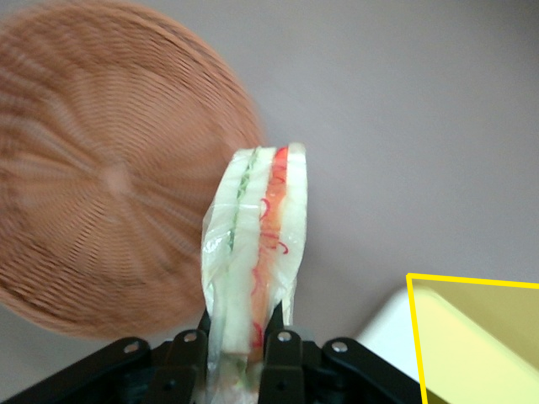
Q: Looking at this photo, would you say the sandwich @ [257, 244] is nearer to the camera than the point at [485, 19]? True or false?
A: true
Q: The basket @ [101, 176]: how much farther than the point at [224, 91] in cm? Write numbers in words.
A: four centimetres
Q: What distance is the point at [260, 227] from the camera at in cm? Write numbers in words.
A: fourteen centimetres
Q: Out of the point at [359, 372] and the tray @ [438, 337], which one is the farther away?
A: the tray @ [438, 337]
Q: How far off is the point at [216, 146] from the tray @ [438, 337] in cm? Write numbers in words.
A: thirty centimetres
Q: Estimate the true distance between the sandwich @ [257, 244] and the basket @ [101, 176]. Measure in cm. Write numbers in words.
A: twenty-five centimetres
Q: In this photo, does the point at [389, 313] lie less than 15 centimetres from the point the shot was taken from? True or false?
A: false
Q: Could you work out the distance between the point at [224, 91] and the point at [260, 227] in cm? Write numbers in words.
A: seventeen centimetres
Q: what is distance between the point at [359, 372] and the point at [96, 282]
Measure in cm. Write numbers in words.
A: thirty-one centimetres
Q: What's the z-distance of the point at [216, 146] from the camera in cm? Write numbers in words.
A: thirty-one centimetres
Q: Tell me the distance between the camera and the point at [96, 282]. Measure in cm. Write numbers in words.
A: thirty-three centimetres
